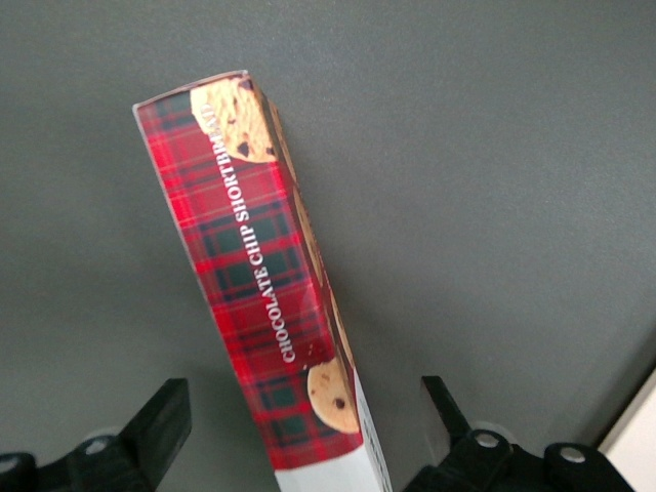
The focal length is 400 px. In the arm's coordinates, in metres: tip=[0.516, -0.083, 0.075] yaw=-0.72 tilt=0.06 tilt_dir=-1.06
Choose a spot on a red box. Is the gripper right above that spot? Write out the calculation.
Red box: pixel (269, 297)
Going straight down, the gripper lands at: (301, 378)
Gap right in the image ≈ -0.010 m
Gap up in the image ≈ 0.040 m
Image right, in the arm's axes = (cos(yaw), sin(yaw)) = (cos(-0.72), sin(-0.72)) = (0.752, -0.659)
Image up, in the arm's axes = (-sin(yaw), cos(yaw)) = (0.659, 0.752)
Move = gap right × image right + gap up × image up = -0.010 × (0.752, -0.659) + 0.040 × (0.659, 0.752) = (0.019, 0.037) m
New position = tip + move = (0.516, -0.083) + (0.019, 0.037) = (0.535, -0.046) m
Length of the move = √(0.019² + 0.037²) = 0.042 m
Lined up (within 0.02 m)? 0.042 ≥ 0.02, so no
